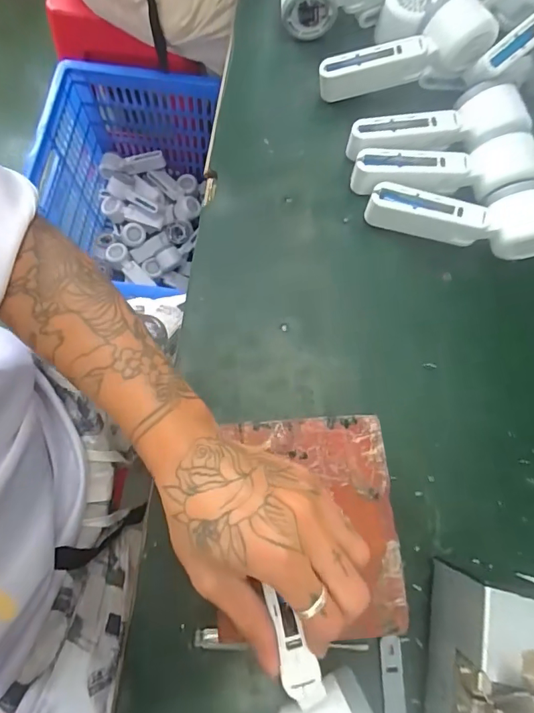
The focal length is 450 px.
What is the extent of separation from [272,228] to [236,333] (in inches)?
4.32

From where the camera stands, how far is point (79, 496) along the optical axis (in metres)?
0.496

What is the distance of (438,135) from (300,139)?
0.437ft

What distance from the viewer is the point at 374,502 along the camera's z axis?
0.347 m

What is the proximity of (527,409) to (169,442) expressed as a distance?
31.3 centimetres

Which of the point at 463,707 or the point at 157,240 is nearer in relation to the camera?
the point at 463,707

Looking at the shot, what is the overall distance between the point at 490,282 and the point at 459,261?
3.4 cm

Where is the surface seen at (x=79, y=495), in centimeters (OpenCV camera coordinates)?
(-20.6, 14.9, 49.6)

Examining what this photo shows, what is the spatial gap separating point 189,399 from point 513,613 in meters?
0.240

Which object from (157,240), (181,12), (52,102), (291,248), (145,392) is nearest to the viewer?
(145,392)

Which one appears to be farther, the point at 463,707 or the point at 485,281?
the point at 485,281

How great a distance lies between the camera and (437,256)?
43.4 cm

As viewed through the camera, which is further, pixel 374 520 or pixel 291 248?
pixel 291 248

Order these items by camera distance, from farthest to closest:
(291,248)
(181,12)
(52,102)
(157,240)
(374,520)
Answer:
(157,240)
(52,102)
(181,12)
(291,248)
(374,520)

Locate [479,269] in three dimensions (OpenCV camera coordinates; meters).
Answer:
(0.200, -0.085, 0.431)

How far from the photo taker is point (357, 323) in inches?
16.53

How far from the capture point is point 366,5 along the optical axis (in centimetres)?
45.6

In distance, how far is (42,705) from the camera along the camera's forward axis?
0.485m

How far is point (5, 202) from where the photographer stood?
29.7 centimetres

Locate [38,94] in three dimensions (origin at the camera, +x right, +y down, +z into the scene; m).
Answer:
(-0.753, -0.864, 1.350)

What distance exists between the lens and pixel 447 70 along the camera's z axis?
0.447m

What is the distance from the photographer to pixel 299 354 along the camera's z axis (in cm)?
41.0

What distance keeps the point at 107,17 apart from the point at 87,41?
110 millimetres
